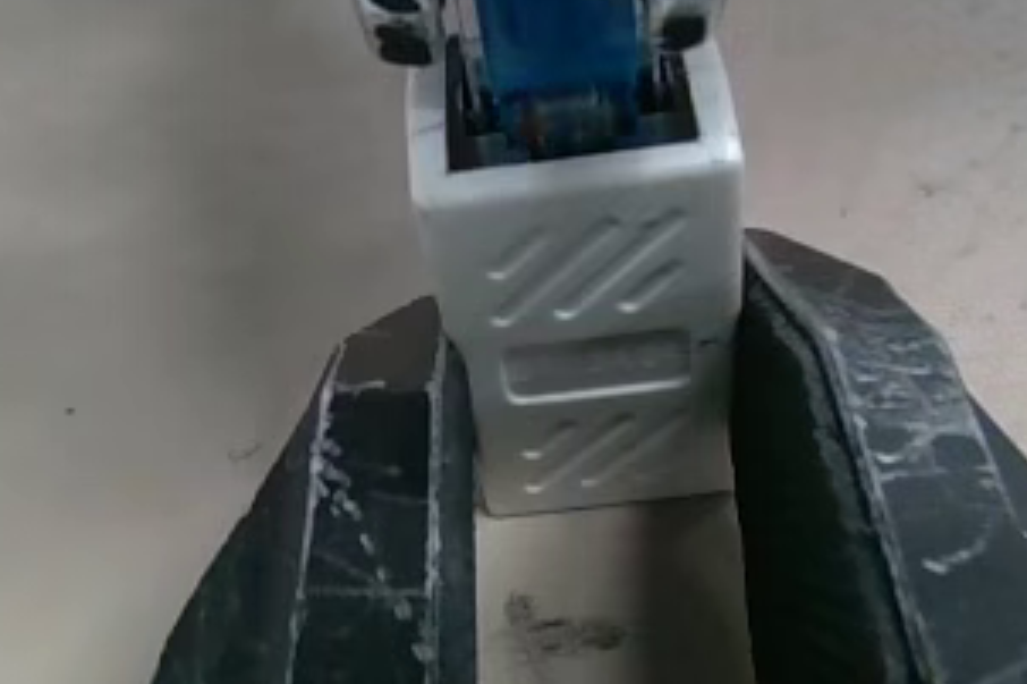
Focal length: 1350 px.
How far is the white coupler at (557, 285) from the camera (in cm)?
8.5
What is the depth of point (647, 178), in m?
0.079
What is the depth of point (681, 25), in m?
0.072
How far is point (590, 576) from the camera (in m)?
0.097
